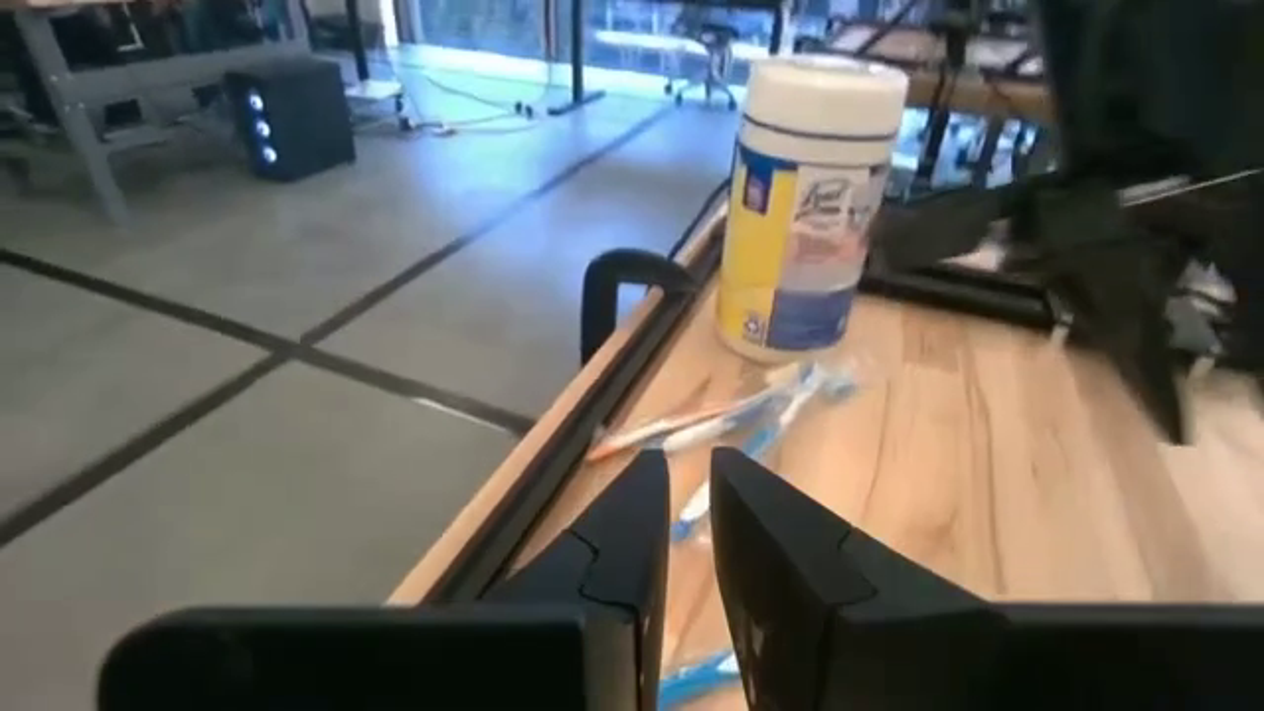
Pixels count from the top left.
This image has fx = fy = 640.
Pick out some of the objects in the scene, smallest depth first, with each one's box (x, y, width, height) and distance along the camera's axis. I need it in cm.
- blue toothbrush: [658, 650, 83, 61], 28.7 cm
- disinfecting wipes canister: [719, 55, 188, 304], 41.3 cm
- blue toothbrush: [670, 365, 185, 178], 41.9 cm
- office chair: [664, 8, 75, 103], 440.0 cm

